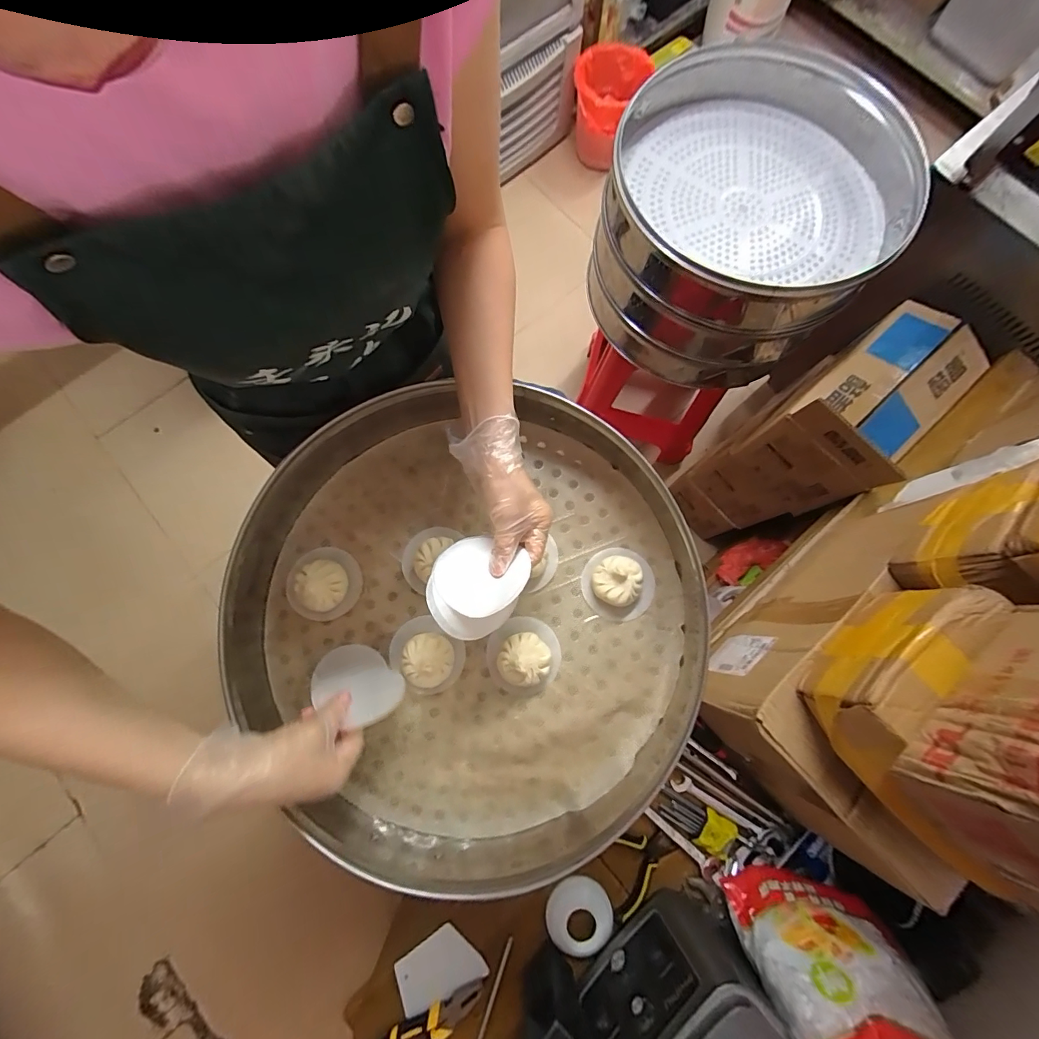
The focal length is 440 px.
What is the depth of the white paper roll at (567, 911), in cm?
62.1
